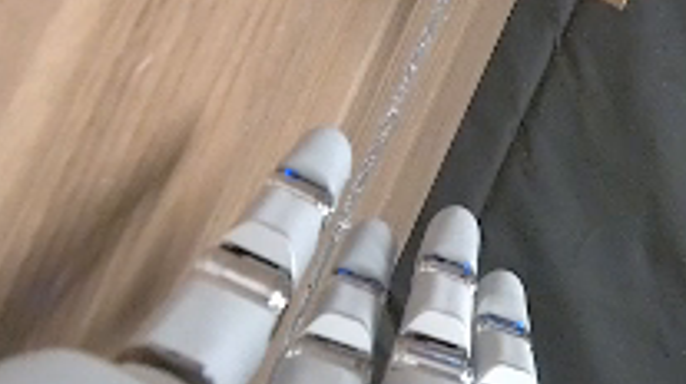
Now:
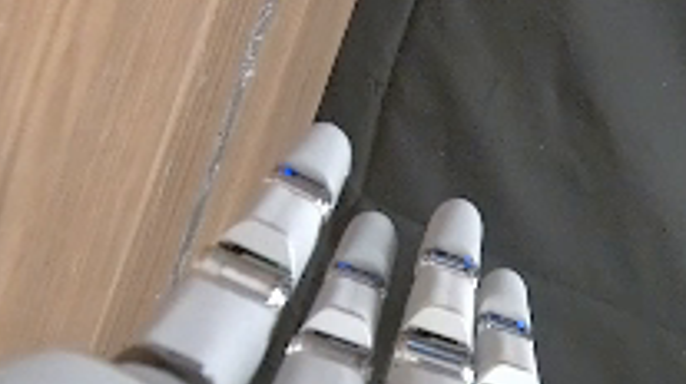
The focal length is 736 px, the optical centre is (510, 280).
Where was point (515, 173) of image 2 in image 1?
[600, 332]
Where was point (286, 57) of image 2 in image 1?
[382, 203]
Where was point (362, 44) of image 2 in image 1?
[451, 195]
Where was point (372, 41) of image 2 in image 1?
[461, 192]
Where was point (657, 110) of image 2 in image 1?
out of view
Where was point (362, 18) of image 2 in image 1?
[453, 169]
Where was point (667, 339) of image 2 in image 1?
out of view
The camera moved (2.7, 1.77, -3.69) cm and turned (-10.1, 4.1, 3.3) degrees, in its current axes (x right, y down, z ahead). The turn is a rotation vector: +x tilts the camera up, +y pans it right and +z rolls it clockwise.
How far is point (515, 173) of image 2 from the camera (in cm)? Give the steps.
In image 1: (600, 332)
Lens distortion: small, but non-square pixels can throw off triangulation
Depth ≈ 70.2 cm
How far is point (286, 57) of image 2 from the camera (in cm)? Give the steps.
In image 1: (382, 203)
Lens distortion: small, but non-square pixels can throw off triangulation
Depth ≈ 47.9 cm
